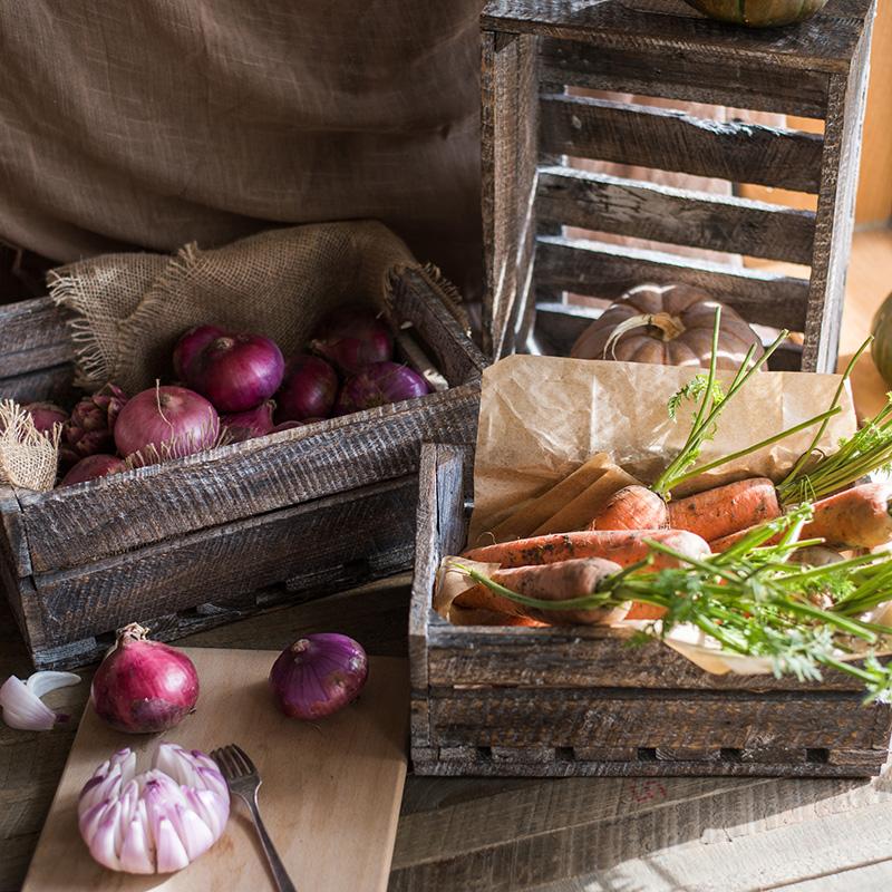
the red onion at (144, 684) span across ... 0.2 feet
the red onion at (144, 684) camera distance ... 4.2 feet
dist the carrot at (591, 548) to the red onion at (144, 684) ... 1.0 feet
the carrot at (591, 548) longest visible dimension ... 0.5 feet
